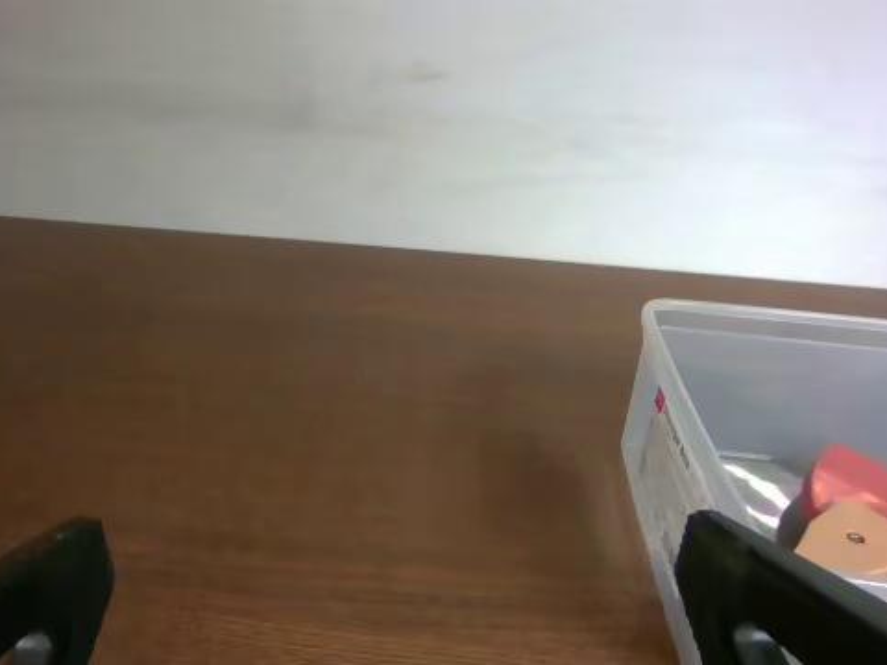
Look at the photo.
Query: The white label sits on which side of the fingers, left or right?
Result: right
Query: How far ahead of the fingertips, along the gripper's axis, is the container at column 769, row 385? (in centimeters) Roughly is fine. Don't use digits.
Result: twenty-three centimetres
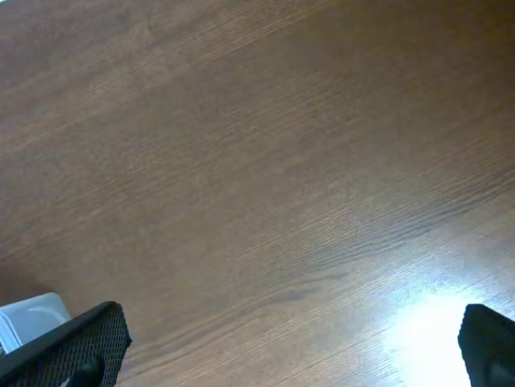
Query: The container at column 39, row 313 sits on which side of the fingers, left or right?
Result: left
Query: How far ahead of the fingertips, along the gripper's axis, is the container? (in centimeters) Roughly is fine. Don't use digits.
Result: nineteen centimetres
